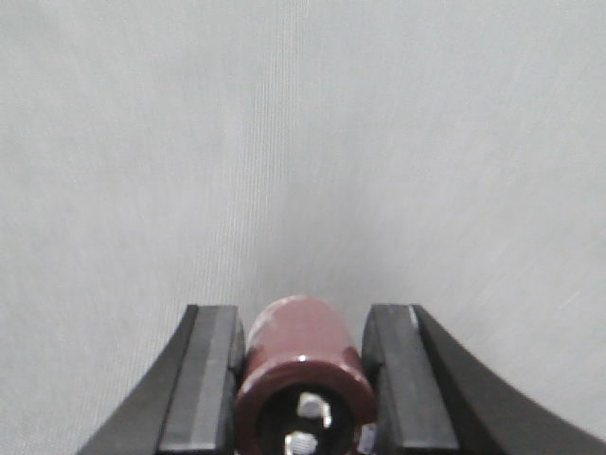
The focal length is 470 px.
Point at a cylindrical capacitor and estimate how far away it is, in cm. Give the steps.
Position in the image: (306, 402)
Opposite edges: (244, 375), (364, 375)
Size in the image = 364 - 244 = 120 px
Physical size ≈ 2.4 cm
Distance from the camera = focal length * physical size / size in the image = 470 * 2.4 / 120 = 9.4 cm
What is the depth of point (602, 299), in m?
0.275
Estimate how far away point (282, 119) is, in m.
0.347
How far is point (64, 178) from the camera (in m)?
0.324
